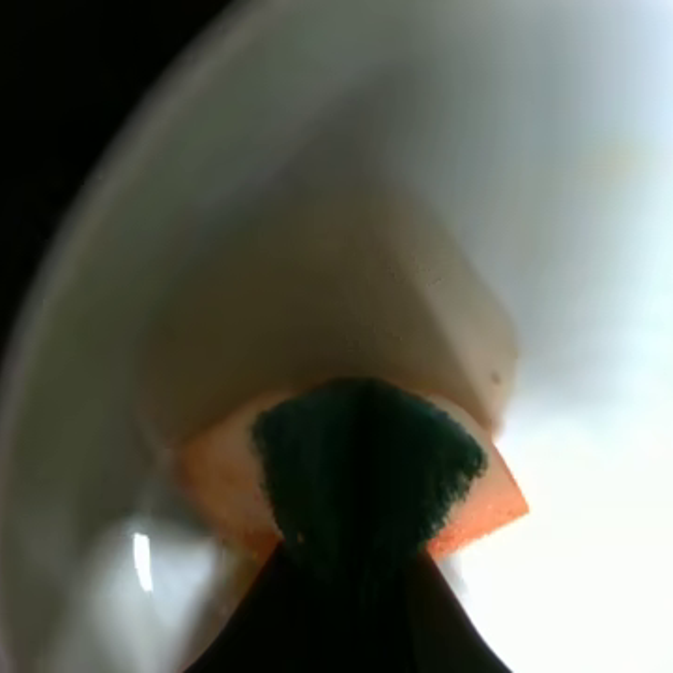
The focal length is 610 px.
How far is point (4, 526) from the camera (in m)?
0.089
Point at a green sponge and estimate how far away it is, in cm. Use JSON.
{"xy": [372, 460], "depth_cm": 8.8}
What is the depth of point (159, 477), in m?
0.094
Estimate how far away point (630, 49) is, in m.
0.088
